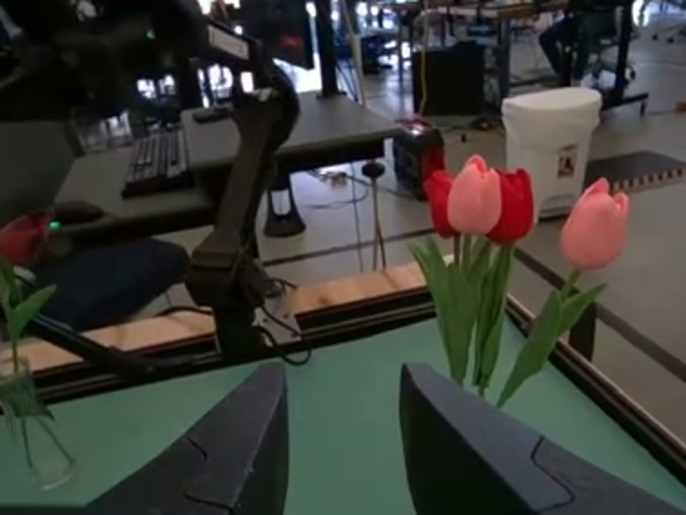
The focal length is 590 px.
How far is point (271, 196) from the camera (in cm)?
335.1
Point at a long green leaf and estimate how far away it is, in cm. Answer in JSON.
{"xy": [22, 312], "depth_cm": 51.3}
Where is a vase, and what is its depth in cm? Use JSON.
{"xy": [51, 463], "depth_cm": 65.7}
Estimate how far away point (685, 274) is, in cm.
237.6
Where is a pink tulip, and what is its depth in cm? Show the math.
Position in the image: (596, 225)
Edge pixels: (574, 264), (621, 193)
Size in the image = √((621 - 574)² + (264 - 193)²) = 85 px
Physical size ≈ 4.4 cm
Distance from the camera = focal length × physical size / size in the image = 590 × 4.4 / 85 = 30.5 cm
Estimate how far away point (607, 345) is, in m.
2.049
